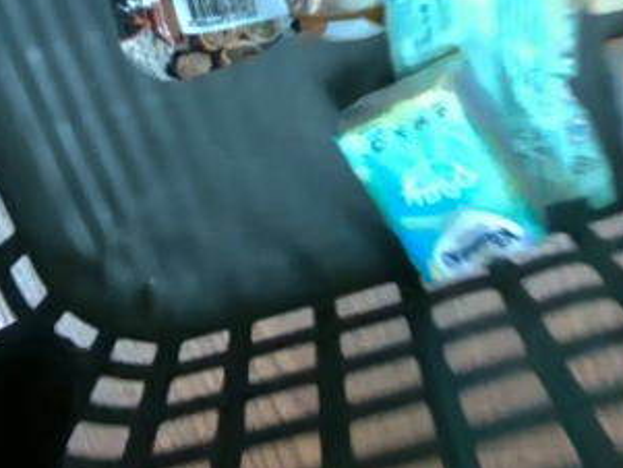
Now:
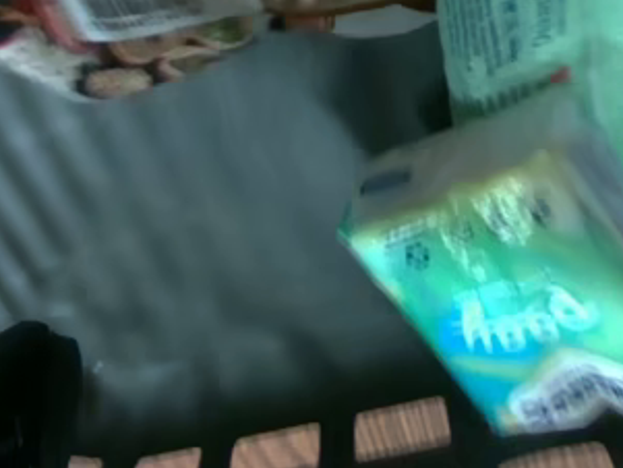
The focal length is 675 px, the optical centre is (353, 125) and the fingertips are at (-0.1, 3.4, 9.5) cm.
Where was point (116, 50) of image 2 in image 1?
[199, 40]
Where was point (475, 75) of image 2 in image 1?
[407, 50]
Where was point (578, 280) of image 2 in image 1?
[468, 157]
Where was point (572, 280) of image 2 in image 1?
[464, 157]
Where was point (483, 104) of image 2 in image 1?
[413, 68]
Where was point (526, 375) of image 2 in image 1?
[443, 227]
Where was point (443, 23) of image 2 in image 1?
[389, 27]
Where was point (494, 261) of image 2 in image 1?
[421, 148]
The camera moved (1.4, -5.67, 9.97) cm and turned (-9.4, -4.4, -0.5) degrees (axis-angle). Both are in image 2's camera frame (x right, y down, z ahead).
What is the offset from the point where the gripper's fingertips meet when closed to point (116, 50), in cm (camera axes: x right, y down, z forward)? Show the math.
Match in image 1: (199, 40)
Lens distortion: small
Corrected for the turn = (199, 40) rotated by (9.4, 4.4, 0.5) degrees = (250, -75)
Parallax in x = 250 - 116 = 134 px
Pixels from centre = 250 - 353 = -103 px
Depth = (focal length × move right - pixels from centre × move ahead) / parallax = (675 × 1.4 - (-103) × 9.97) / 134 = (945 - (-1026.91)) / 134 = 1971.91 / 134 = 14.7 cm
Right of the camera = (x - centre x) × depth / focal length = (116 - 353) × 14.7 / 675 = -5.2 cm
Down from the camera = (y - centre y) × depth / focal length = (50 - 125) × 14.7 / 675 = -1.6 cm
Offset = (right, down, depth) - fingertips = (-5.2, -1.6, 14.7) - (-0.1, 3.4, 9.5) = (-5.1, -5.0, 5.2) cm
Between the fingers? no
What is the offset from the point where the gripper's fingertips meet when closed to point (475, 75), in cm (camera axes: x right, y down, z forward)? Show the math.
Match in image 1: (407, 50)
Lens distortion: small
Corrected for the turn = (407, 50) rotated by (9.4, 4.4, 0.5) degrees = (464, -66)
Parallax in y = -66 - 75 = -141 px
Pixels from centre = -66 - 125 = -191 px
Depth = (focal length × move down - pixels from centre × move ahead) / parallax = (675 × (-5.67) - (-191) × 9.97) / (-141) = (-3827.25 - (-1904.27)) / (-141) = -1922.98 / (-141) = 13.6 cm
Right of the camera = (x - centre x) × depth / focal length = (475 - 353) × 13.6 / 675 = 2.5 cm
Down from the camera = (y - centre y) × depth / focal length = (75 - 125) × 13.6 / 675 = -1.0 cm
Offset = (right, down, depth) - fingertips = (2.5, -1.0, 13.6) - (-0.1, 3.4, 9.5) = (2.6, -4.4, 4.1) cm
Between the fingers? no
